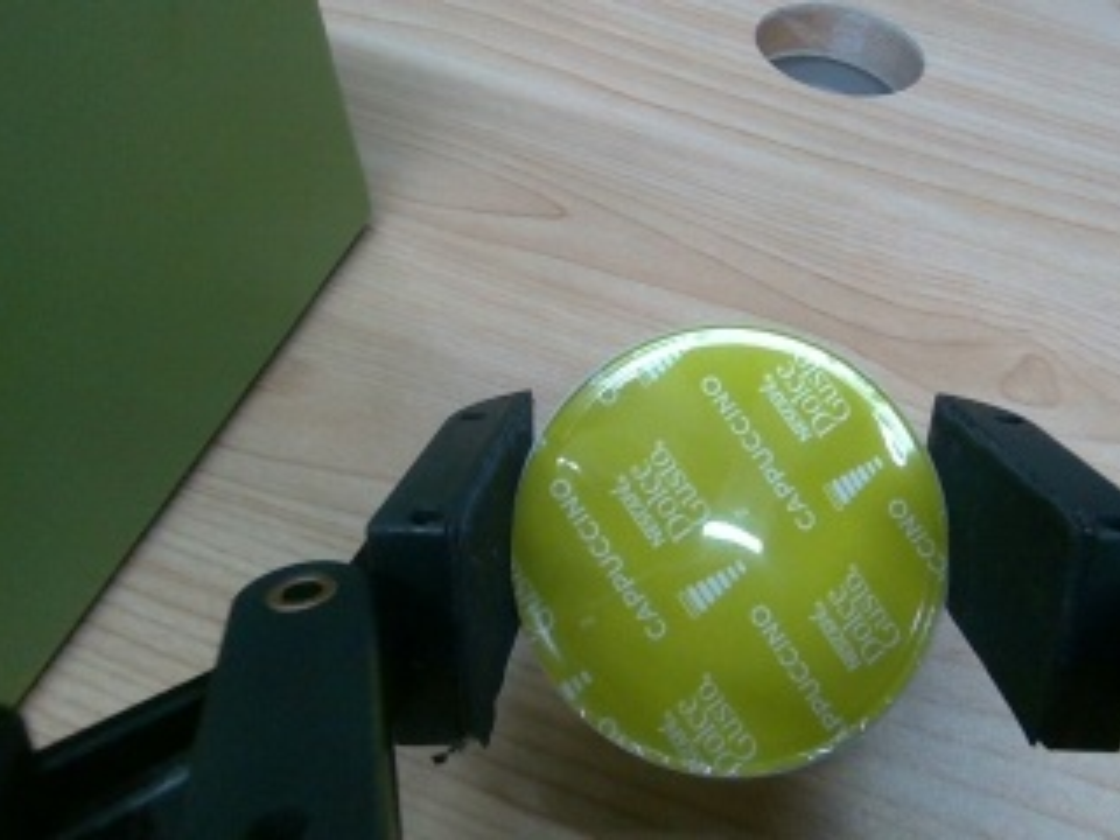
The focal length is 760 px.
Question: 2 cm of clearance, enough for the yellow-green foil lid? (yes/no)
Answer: no

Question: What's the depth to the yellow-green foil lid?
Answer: ~7.6 cm

